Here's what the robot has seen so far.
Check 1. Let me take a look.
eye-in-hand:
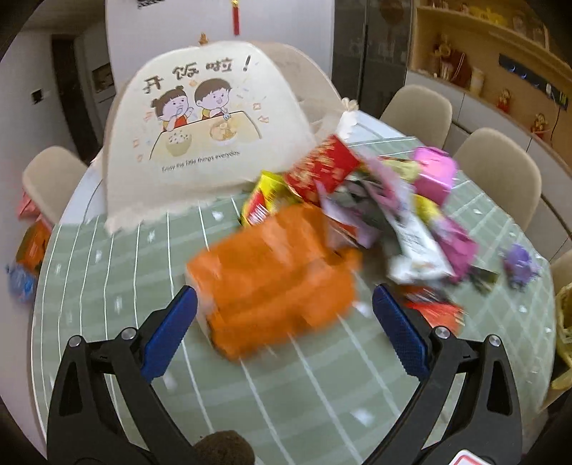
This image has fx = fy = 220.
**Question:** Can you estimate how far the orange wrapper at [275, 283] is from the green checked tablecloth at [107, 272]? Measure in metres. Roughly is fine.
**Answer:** 0.24 m

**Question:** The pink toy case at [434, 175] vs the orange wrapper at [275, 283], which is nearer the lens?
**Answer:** the orange wrapper

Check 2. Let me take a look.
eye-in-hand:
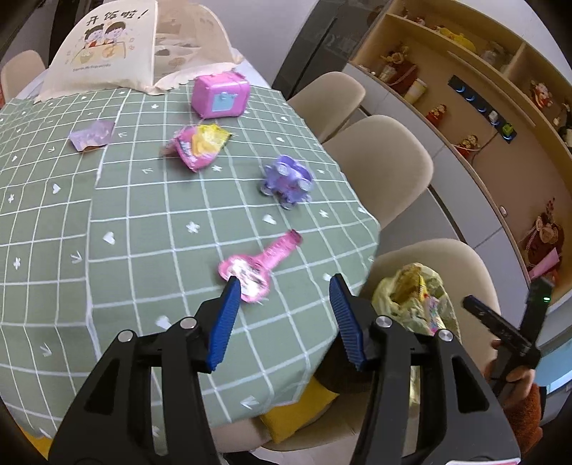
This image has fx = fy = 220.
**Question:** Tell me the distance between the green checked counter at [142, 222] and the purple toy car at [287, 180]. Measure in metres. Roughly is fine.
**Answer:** 0.19 m

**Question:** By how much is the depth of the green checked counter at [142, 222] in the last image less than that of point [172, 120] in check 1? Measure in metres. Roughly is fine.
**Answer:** 0.05 m

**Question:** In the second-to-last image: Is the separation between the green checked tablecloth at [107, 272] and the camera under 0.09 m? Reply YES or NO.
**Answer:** NO

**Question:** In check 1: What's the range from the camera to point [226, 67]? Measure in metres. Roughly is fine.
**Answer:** 0.25 m

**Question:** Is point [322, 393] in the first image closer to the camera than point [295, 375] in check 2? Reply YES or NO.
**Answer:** YES

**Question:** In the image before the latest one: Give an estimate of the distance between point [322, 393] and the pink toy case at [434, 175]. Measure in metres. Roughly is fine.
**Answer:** 0.28 m

